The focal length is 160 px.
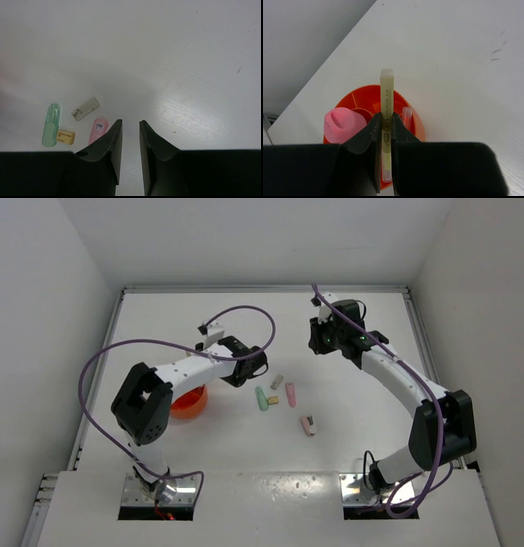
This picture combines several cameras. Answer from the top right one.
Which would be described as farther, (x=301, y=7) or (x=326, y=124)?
(x=301, y=7)

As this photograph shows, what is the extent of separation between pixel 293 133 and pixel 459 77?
1.361 ft

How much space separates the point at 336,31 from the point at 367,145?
21.83 inches

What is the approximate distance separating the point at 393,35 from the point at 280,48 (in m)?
0.330

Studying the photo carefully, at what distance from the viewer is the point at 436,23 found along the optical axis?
0.362 m

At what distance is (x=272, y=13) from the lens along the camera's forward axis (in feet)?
1.312

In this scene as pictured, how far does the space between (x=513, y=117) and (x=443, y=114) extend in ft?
0.348

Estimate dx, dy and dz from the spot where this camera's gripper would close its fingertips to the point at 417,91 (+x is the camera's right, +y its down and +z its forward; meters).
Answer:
(0.052, -0.032, 0.173)

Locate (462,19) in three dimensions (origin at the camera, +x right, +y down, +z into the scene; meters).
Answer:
(0.145, -0.169, 0.341)

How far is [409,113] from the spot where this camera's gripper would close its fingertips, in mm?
63

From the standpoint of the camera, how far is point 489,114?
26.2 cm

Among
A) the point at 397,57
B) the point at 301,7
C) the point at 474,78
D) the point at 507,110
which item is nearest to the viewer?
the point at 507,110

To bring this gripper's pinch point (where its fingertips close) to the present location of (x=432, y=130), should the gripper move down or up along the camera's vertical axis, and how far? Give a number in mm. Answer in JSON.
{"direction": "down", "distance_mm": 39}

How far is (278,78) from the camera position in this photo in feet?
1.625

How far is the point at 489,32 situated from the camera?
31.0cm

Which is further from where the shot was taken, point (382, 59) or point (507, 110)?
point (382, 59)

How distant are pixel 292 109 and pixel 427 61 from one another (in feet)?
1.238

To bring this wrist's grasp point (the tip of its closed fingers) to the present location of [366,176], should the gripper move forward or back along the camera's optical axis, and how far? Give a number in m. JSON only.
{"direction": "back", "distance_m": 0.080}

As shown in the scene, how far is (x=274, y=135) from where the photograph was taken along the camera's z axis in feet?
1.393

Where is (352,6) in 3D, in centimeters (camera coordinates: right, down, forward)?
(-14.3, -30.5, 52.8)

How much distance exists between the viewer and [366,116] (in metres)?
0.210

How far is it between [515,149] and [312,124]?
1.358 feet

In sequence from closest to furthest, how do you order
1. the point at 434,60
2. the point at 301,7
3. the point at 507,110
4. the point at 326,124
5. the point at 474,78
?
the point at 326,124
the point at 507,110
the point at 474,78
the point at 434,60
the point at 301,7

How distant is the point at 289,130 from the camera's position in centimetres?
41.1

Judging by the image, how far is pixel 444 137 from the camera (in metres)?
0.275

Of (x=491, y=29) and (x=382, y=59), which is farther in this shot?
(x=382, y=59)

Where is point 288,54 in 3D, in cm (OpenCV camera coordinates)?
(-32.2, -13.0, 47.6)
